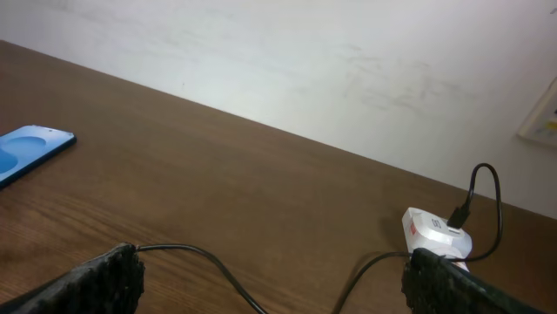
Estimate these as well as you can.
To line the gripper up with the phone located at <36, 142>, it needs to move 32.9 cm to the left.
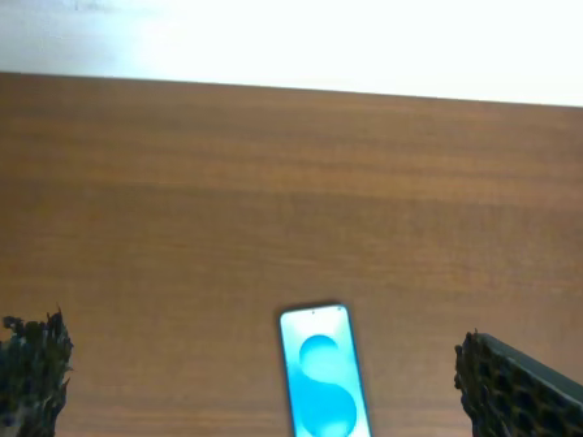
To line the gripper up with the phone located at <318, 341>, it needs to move 4.8 cm to the right.
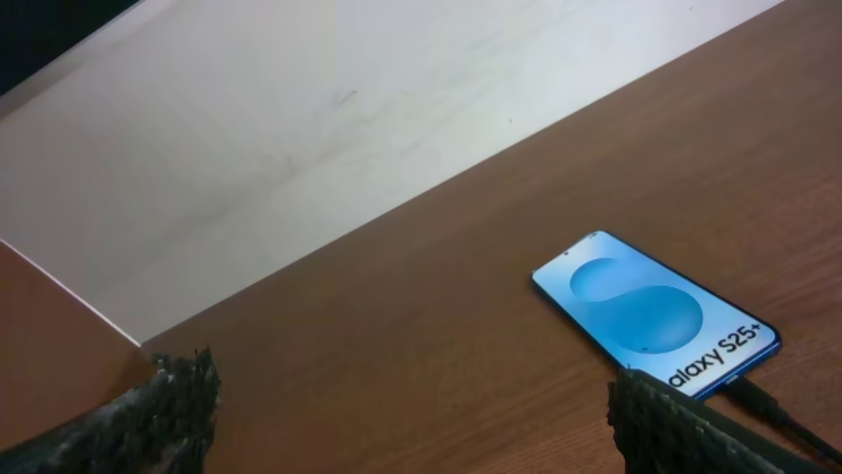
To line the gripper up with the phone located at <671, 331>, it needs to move 15.1 cm to the right.
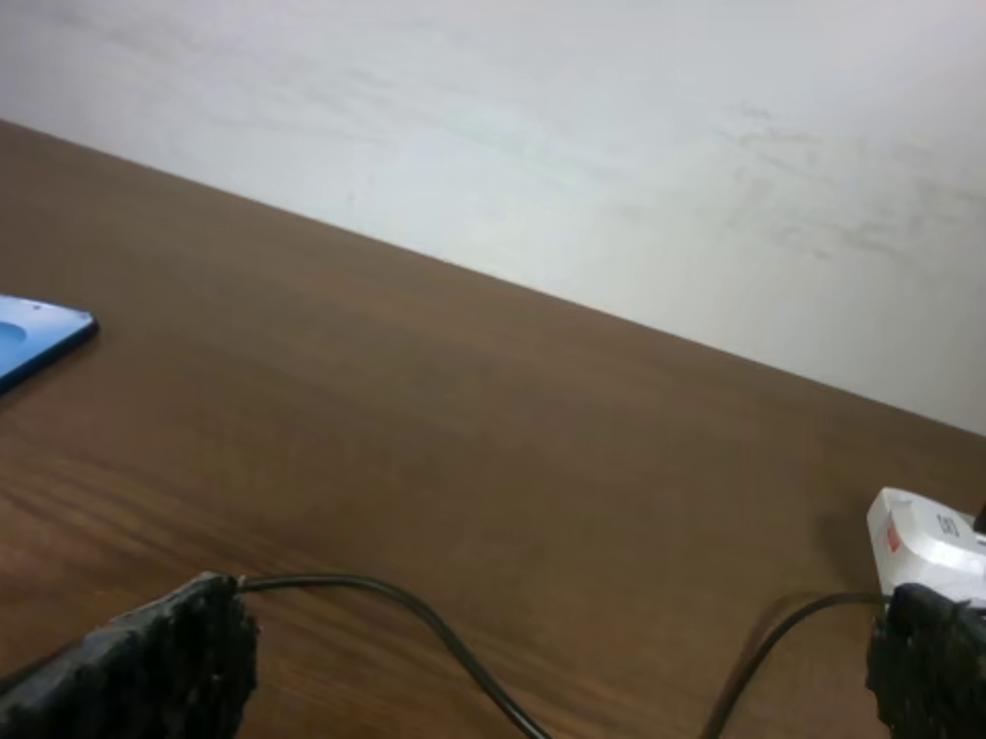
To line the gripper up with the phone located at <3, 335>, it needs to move 32.8 cm to the left.
